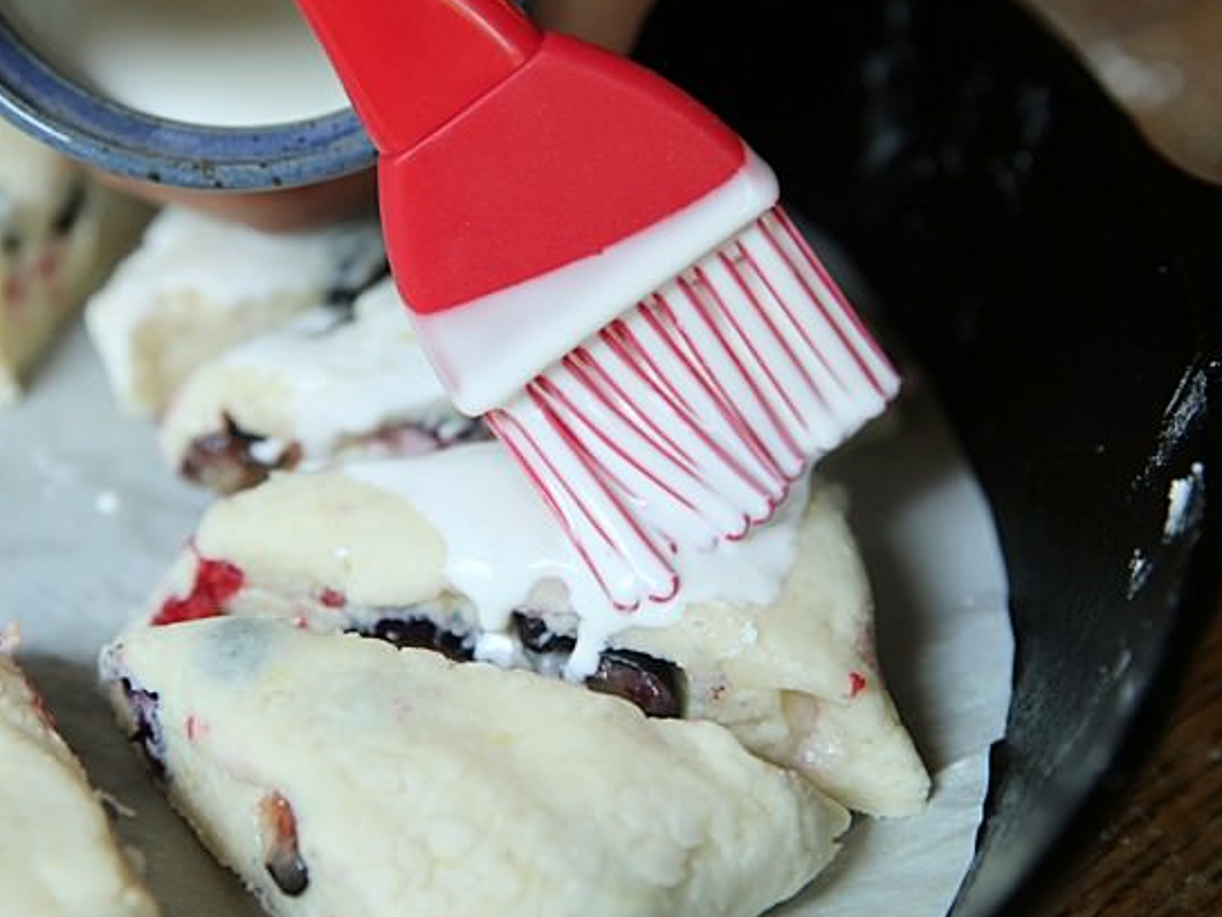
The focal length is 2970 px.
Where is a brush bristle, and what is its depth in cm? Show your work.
Location: (699, 407)
Edges: (564, 524), (839, 291)
Size in the image = sqrt((839 - 564)^2 + (524 - 291)^2) = 360 px
Actual size ≈ 4.3 cm
Distance from the camera = focal length * actual size / size in the image = 2970 * 4.3 / 360 = 35.5 cm
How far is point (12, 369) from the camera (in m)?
0.433
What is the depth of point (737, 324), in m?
0.354
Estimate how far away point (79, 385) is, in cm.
43.8
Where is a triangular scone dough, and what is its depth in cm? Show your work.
Location: (704, 652)
Edges: (205, 518), (886, 693)
Size in the image = sqrt((886 - 205)^2 + (693 - 518)^2) = 703 px
Actual size ≈ 8.8 cm
Distance from the camera = focal length * actual size / size in the image = 2970 * 8.8 / 703 = 37.2 cm
